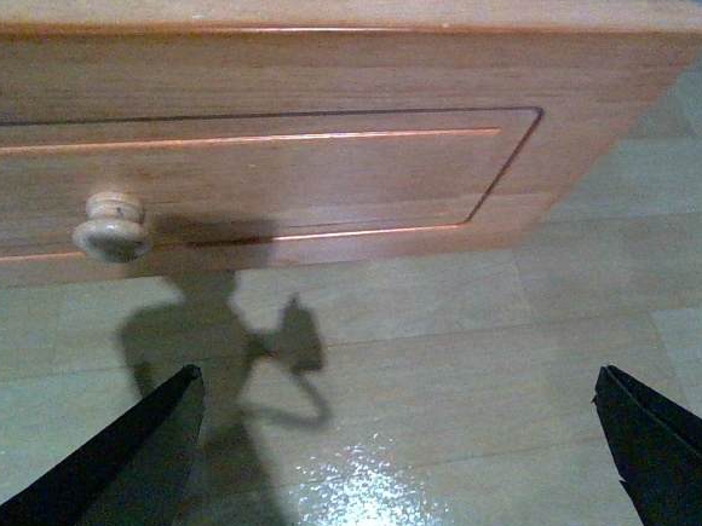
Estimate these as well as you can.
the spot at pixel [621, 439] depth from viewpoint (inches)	3.5
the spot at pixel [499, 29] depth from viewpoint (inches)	5.0
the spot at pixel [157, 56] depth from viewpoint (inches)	4.7
